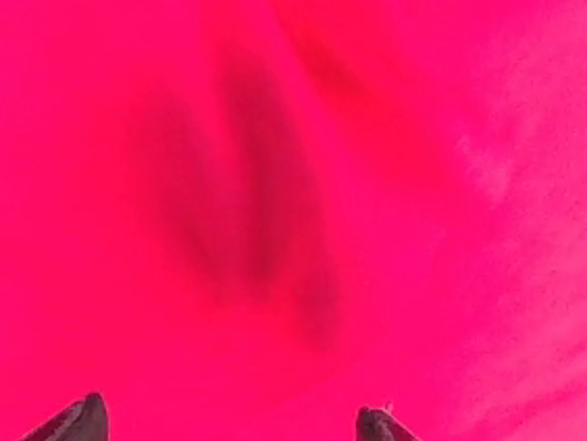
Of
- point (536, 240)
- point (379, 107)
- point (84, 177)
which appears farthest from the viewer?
point (536, 240)

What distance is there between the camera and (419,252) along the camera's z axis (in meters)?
0.208

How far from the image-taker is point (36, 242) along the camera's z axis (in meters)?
0.166

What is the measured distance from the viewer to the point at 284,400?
0.677 feet

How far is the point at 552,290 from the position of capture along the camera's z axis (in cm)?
22.7

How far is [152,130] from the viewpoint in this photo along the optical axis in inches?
6.80

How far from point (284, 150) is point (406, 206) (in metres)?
0.036

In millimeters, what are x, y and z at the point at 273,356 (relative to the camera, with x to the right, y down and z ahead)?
(-5, 34, 201)

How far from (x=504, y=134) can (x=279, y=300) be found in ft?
0.227

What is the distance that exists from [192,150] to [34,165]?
0.109 ft

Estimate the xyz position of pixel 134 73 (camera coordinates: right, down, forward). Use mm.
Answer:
(-32, -29, 168)

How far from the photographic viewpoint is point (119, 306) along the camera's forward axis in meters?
0.177

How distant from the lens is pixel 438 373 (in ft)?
0.728

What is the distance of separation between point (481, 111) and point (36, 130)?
0.104 m

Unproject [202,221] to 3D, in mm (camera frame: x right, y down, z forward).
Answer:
(-20, 0, 183)

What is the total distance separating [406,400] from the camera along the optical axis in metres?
0.221

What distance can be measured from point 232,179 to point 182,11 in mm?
37

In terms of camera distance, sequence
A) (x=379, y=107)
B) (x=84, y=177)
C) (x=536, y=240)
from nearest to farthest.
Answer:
1. (x=84, y=177)
2. (x=379, y=107)
3. (x=536, y=240)

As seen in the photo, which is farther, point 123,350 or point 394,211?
point 394,211

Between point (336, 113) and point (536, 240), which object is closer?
point (336, 113)

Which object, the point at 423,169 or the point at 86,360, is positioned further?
the point at 423,169

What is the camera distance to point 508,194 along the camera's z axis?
0.702 ft
